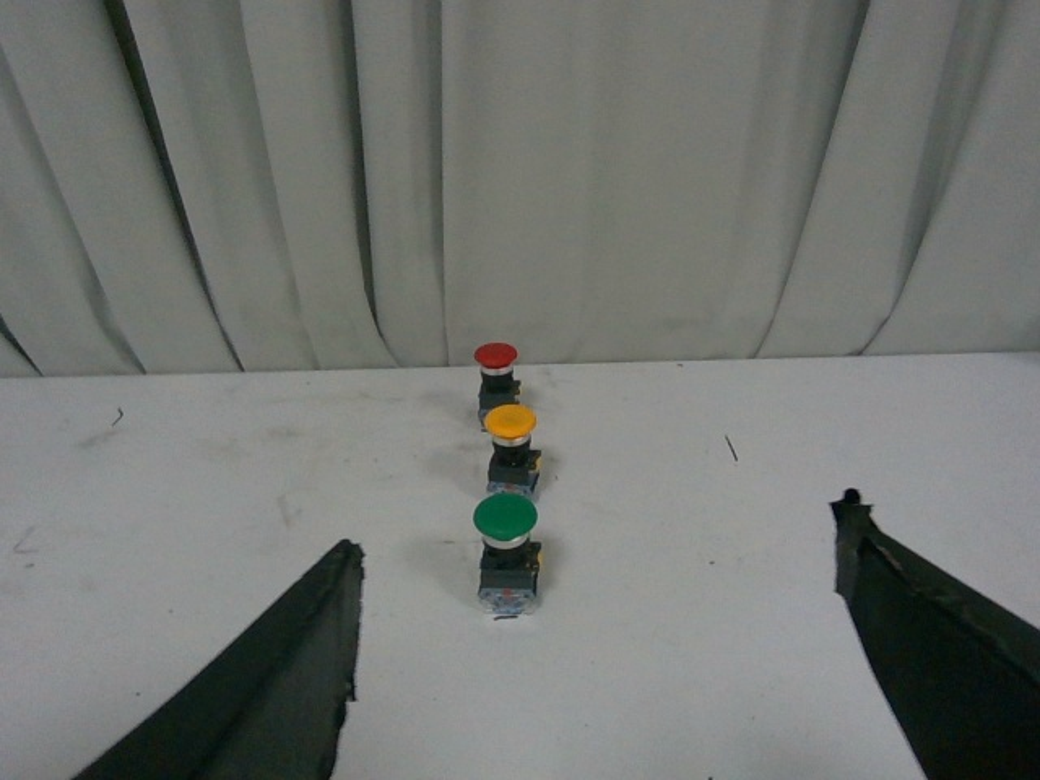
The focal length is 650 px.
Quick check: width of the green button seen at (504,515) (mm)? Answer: 38mm
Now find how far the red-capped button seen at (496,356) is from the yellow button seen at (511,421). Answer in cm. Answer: 10.5cm
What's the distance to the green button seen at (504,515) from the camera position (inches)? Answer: 15.3in
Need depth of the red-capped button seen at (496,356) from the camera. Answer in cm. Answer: 57.0cm
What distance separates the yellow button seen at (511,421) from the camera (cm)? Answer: 48.1cm
